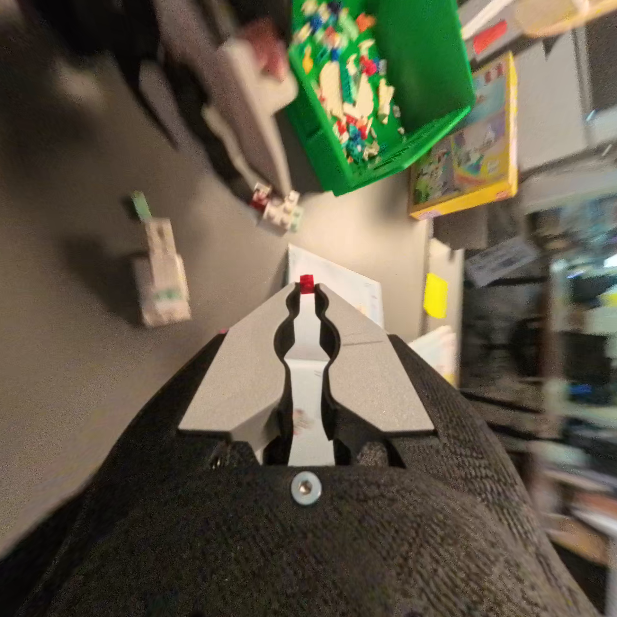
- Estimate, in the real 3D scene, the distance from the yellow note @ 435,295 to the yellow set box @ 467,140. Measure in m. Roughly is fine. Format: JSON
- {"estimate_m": 0.26}
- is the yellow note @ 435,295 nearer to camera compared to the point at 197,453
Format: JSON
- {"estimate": false}
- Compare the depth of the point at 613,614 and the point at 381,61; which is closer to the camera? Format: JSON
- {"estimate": "point at 381,61"}
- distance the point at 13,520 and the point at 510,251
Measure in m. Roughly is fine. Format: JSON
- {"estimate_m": 2.71}
